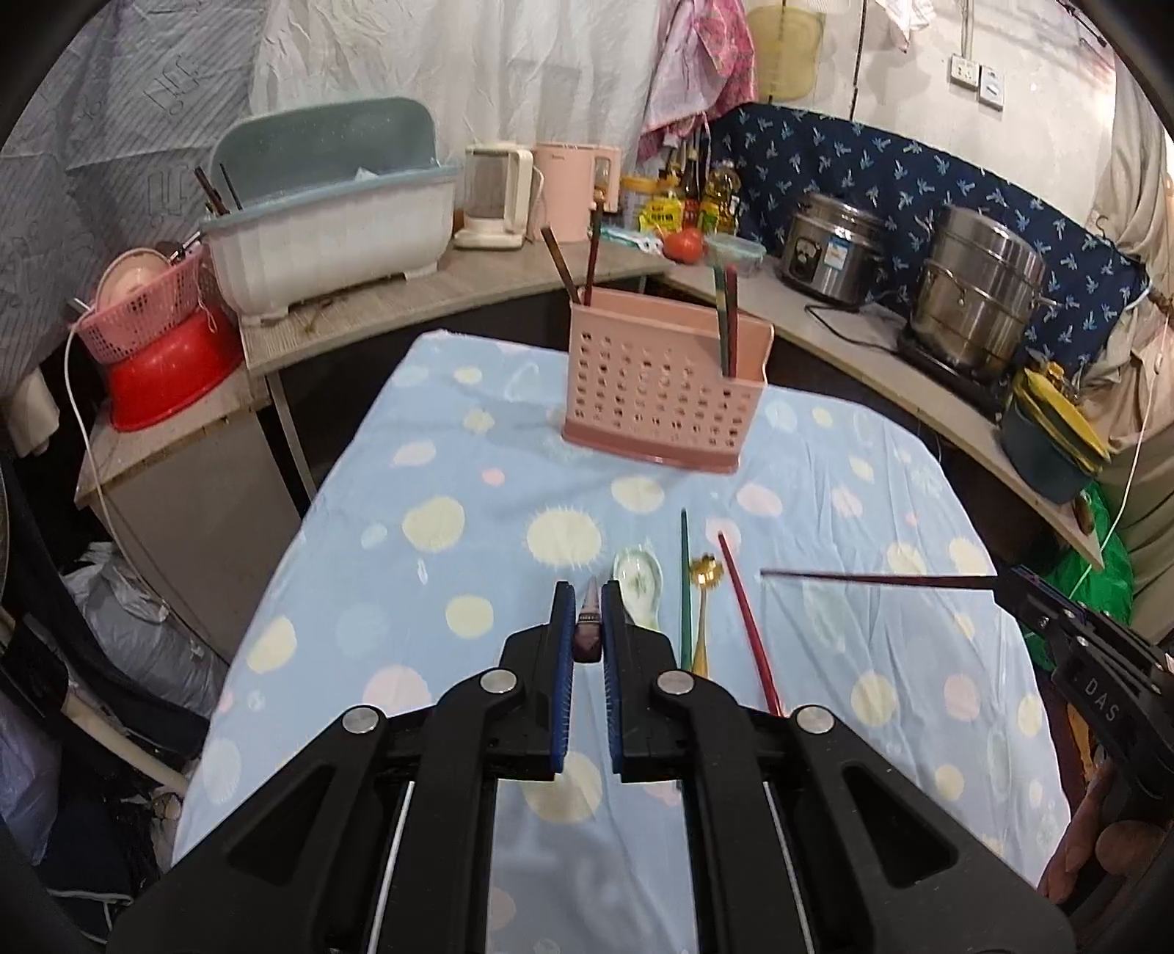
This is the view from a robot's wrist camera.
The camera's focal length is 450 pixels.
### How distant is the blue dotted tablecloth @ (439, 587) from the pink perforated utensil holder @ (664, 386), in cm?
They're about 25.8 centimetres apart.

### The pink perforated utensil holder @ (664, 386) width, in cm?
It measures about 18.2 centimetres.

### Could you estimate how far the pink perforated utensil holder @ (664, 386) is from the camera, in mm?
Roughly 402 millimetres.

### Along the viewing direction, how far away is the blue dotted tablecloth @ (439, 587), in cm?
Its depth is about 31.3 centimetres.

